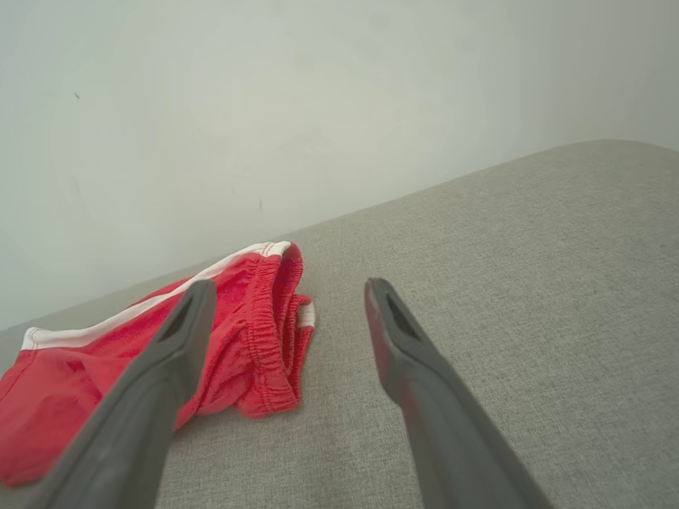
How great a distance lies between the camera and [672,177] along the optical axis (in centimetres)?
32.2

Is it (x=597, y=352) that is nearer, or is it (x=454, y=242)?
(x=597, y=352)

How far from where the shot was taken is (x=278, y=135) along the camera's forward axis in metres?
0.545

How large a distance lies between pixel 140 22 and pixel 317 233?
36.3cm

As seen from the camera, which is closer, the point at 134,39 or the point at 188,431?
the point at 188,431

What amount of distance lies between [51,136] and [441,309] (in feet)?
1.950

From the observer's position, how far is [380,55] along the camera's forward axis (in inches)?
20.19

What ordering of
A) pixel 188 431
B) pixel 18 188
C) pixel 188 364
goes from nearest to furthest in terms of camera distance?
pixel 188 364 < pixel 188 431 < pixel 18 188

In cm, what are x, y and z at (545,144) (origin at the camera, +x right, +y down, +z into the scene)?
(29.4, -15.6, 57.4)

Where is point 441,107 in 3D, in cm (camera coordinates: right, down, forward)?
(13.9, -20.1, 54.5)

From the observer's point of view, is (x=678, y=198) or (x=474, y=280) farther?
(x=678, y=198)

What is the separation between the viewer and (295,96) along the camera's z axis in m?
0.525

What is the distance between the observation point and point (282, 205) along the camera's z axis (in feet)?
1.929

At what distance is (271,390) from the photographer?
0.196 meters

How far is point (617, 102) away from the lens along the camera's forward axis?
55.4 cm

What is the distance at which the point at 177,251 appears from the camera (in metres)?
0.606

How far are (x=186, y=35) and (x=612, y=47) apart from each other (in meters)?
0.552

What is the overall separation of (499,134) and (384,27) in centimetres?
21.6

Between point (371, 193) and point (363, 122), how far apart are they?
10.2 cm

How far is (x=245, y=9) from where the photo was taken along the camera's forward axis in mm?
479

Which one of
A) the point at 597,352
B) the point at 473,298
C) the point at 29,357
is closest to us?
the point at 597,352

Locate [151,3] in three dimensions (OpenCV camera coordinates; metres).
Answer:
(-0.235, -0.315, 0.466)

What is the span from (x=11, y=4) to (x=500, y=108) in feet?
2.157
